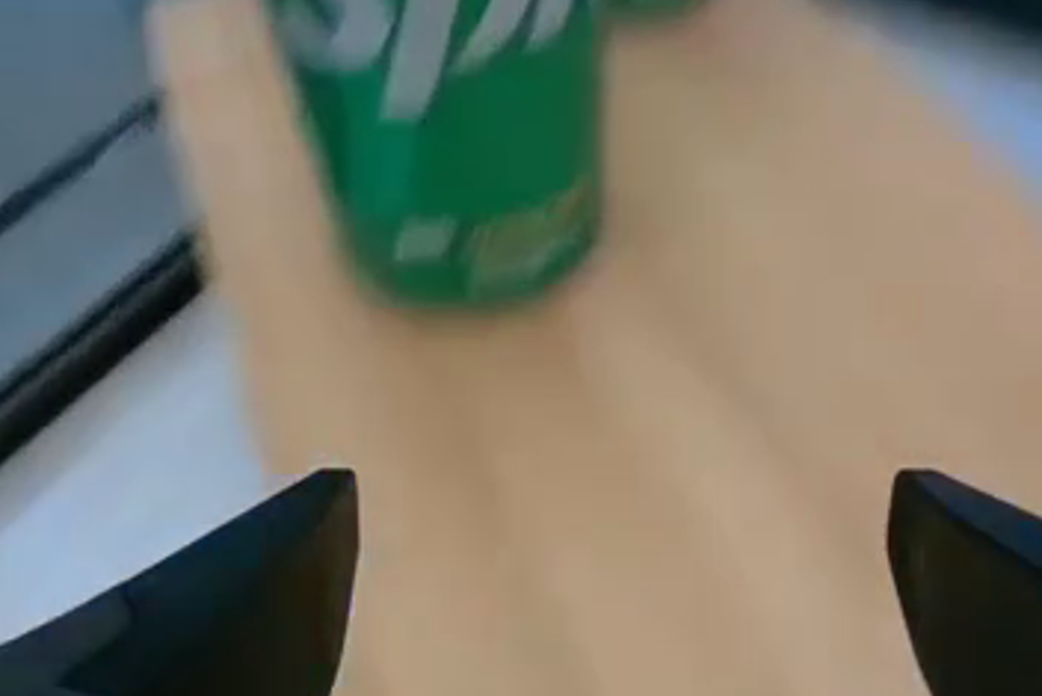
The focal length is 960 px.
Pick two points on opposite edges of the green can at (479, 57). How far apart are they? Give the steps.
True size ~ 5.7 cm
Opposite edges: (288, 57), (599, 57)
Apparent size = 599 - 288 = 311 px
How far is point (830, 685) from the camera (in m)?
0.17
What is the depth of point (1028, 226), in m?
0.23
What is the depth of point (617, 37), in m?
0.30
